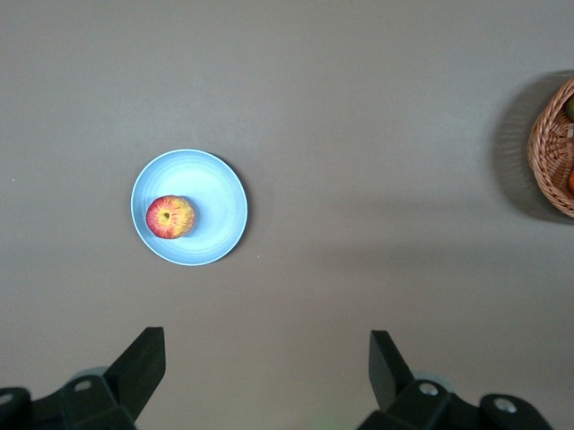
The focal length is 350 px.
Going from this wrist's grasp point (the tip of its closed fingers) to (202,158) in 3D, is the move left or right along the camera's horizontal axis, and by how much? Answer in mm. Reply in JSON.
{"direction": "left", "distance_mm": 136}

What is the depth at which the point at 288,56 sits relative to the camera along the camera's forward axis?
568mm

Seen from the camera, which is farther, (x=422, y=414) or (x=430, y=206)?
(x=430, y=206)

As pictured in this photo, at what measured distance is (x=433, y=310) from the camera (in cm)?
63.2

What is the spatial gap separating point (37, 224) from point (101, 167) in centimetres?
16.3

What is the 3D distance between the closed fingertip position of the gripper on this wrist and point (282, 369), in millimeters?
541

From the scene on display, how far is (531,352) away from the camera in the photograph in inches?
25.21

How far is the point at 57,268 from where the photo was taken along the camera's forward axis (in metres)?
0.634

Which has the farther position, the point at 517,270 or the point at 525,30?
the point at 517,270

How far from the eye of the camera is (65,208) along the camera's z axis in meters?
0.616

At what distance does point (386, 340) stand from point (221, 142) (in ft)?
1.684

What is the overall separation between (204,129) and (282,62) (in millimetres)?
171

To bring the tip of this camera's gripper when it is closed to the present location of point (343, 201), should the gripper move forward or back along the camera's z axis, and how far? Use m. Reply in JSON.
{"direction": "forward", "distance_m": 0.440}

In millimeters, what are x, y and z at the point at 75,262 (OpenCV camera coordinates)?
(-392, 79, 631)

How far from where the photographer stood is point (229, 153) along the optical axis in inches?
23.44

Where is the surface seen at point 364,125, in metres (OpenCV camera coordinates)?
(0.126, -0.156, 0.583)

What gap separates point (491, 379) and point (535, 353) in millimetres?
93

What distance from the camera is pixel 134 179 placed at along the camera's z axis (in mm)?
606

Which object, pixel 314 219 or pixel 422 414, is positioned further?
pixel 314 219

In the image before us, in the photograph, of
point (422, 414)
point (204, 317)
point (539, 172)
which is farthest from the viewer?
point (204, 317)

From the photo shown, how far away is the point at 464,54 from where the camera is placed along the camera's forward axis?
0.563 m

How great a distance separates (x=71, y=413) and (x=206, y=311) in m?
0.570

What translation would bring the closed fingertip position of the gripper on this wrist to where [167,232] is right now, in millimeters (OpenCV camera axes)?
(-185, -41, 389)

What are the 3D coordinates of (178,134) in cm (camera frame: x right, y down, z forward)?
(-19.1, -14.4, 59.2)

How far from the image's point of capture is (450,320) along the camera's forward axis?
0.634m

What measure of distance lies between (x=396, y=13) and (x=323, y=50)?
0.428 ft

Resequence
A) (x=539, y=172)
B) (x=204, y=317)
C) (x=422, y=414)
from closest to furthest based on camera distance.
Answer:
(x=422, y=414) → (x=539, y=172) → (x=204, y=317)
